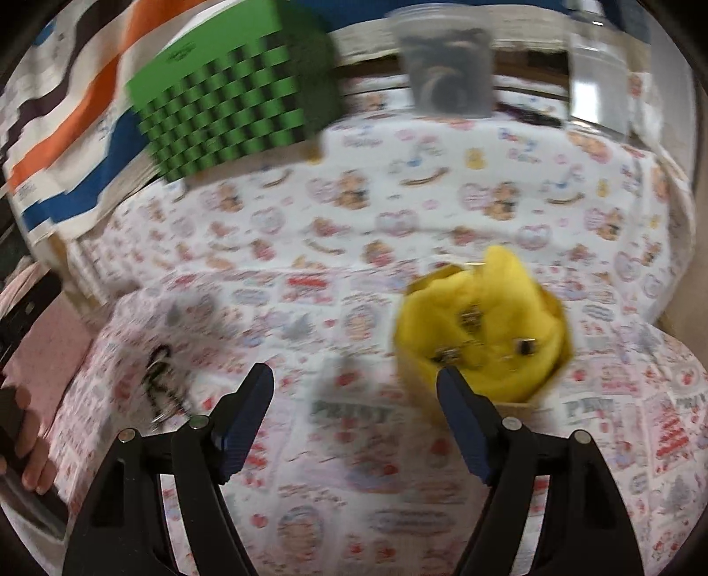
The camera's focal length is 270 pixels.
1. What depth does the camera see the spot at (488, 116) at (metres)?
0.174 metres
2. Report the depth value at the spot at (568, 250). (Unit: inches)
8.1 inches
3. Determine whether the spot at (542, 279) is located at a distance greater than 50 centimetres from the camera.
no
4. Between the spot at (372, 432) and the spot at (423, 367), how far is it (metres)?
0.053 metres
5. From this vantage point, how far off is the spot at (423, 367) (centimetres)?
14.5 centimetres
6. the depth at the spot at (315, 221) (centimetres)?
25.6 centimetres
